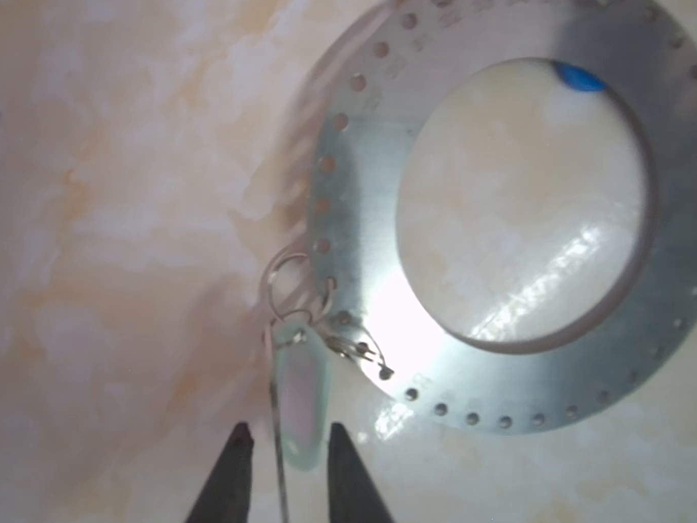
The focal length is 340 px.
Could you tell me how far apart point (24, 412) and point (221, 40) really are? Tell me briefly. Approximately 6 inches.
So how far away from us is point (141, 5) in this picture? Tell me briefly. 4 inches, roughly.
How far from the camera would you say point (24, 412) is? Tell me briefly. Close to 4 inches.
I'm wondering how far point (141, 5) is from point (42, 334). Tell me briefly. They're about 4 inches apart.
Please tell me the depth of point (42, 334) as seen from the camera. Tell me briefly. Maybe 4 inches.
From the camera, how far is point (43, 206)? Tell me briefly. 4 inches from the camera.
Distance of point (221, 40) from the lens? Tell me briefly. That's 4 inches.
